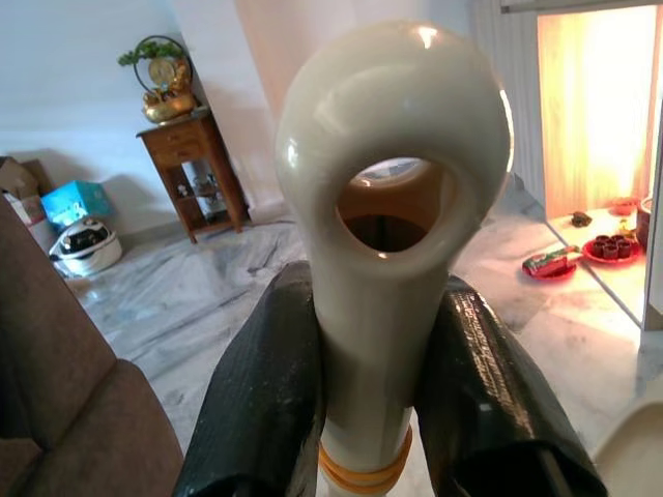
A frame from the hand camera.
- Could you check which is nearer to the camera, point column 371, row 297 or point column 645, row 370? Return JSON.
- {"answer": "point column 371, row 297"}
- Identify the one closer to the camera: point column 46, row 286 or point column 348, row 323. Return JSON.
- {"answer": "point column 348, row 323"}
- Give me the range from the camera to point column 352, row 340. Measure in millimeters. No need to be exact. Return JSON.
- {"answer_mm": 68}
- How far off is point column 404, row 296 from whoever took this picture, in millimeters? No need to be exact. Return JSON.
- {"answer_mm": 62}
